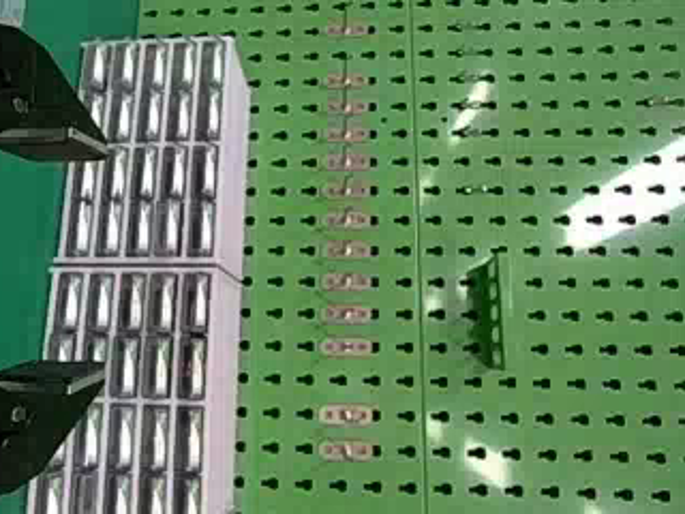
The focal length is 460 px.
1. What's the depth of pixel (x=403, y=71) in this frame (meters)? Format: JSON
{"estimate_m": 0.806}
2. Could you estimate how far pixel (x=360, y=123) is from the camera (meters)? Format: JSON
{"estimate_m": 0.786}
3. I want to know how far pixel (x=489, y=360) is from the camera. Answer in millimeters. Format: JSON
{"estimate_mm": 694}
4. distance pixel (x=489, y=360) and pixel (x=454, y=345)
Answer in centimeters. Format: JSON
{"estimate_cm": 5.2}
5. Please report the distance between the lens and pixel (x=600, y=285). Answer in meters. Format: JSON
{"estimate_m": 0.746}
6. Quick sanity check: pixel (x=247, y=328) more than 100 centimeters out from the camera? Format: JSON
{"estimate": false}
